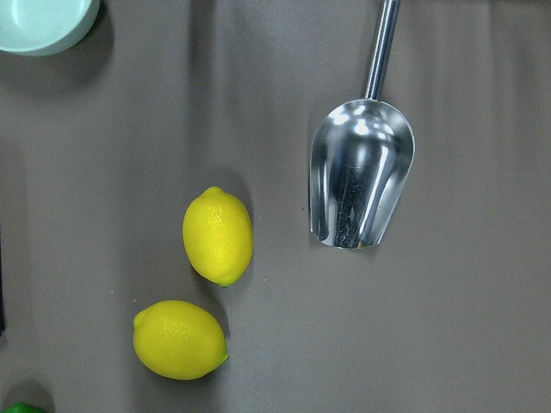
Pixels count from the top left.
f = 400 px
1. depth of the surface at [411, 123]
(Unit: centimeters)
Estimated at 41.6 cm.
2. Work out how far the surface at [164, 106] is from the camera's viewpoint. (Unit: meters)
Its depth is about 0.409 m.
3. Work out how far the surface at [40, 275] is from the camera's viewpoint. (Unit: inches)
15.9 in.
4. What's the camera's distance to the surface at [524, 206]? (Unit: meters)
The depth is 0.418 m.
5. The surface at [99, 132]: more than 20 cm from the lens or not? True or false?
true
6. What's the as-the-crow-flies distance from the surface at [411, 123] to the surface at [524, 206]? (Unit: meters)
Straight line: 0.148 m.
